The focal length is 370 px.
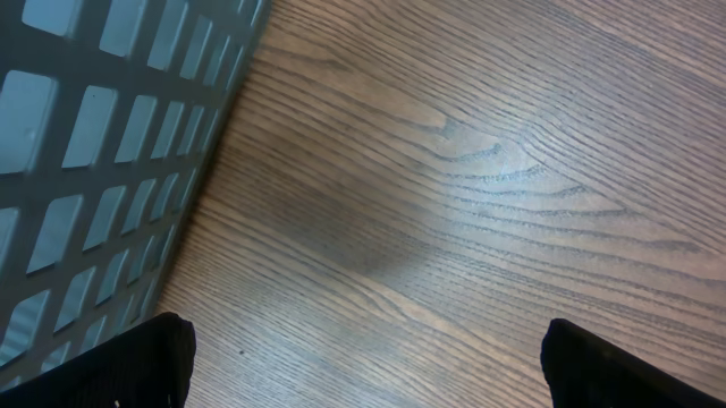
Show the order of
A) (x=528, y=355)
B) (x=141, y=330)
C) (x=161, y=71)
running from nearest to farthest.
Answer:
1. (x=141, y=330)
2. (x=161, y=71)
3. (x=528, y=355)

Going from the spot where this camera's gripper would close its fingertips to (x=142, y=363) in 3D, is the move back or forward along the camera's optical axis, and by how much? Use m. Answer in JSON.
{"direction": "back", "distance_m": 0.017}

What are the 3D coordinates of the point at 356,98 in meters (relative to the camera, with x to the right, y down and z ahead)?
(-0.005, -0.071, 0.244)

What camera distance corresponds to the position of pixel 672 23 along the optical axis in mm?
225

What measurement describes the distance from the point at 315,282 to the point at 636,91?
0.808 ft

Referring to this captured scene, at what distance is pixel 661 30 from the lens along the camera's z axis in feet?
0.741

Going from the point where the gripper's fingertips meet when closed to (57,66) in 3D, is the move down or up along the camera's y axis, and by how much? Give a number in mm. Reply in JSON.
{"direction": "up", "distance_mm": 69}

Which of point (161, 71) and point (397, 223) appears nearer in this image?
point (161, 71)

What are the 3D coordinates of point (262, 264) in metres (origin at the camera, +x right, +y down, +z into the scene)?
(-0.073, 0.043, 0.265)

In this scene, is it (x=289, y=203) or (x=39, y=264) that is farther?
(x=289, y=203)

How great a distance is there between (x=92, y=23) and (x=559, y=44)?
9.57 inches

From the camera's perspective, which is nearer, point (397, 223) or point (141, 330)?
point (141, 330)

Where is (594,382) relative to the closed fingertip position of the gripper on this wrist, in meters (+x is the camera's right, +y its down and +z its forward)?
(0.048, 0.003, -0.020)

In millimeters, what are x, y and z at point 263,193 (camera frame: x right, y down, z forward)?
(-70, -8, 257)

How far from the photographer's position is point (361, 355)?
0.269 metres

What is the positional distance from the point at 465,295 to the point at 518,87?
0.143 metres

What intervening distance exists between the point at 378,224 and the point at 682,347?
0.226 meters

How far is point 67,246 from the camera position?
129mm

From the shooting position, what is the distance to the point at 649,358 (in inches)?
10.01

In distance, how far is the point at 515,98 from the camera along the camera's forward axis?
0.778 ft

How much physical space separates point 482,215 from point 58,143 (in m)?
0.223

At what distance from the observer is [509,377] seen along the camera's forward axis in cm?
26.3

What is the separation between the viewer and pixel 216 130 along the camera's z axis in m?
0.231

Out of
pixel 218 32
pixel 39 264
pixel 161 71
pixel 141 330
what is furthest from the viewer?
pixel 218 32

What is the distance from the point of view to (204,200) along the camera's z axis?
0.261 m

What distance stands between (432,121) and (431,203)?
0.054 m

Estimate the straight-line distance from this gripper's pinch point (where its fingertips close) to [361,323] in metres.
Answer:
0.178
